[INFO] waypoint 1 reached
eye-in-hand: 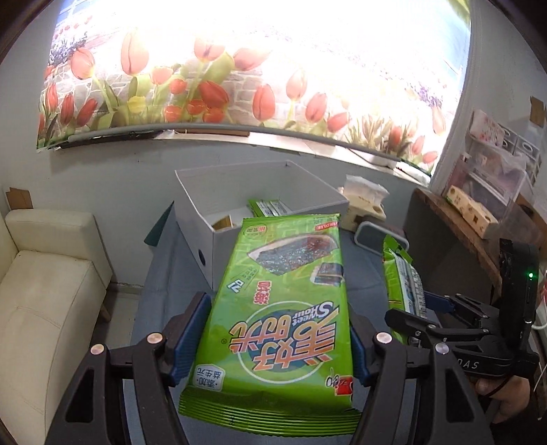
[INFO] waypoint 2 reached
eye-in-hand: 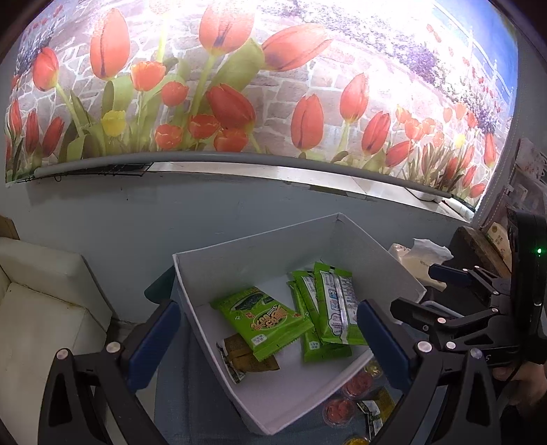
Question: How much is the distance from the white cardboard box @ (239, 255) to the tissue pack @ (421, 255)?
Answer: 34.0 cm

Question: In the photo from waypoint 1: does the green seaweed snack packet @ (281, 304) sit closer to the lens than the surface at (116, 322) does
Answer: yes

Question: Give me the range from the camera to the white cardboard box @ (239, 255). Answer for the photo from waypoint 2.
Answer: 28.2 cm

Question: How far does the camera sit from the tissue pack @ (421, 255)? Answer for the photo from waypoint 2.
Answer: 34.5 cm

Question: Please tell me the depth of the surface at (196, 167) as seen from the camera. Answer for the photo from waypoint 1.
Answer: 58.4 cm

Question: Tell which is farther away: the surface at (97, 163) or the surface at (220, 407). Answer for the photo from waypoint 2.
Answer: the surface at (97, 163)

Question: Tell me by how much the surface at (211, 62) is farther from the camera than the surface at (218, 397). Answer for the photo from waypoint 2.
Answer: 5.3 cm

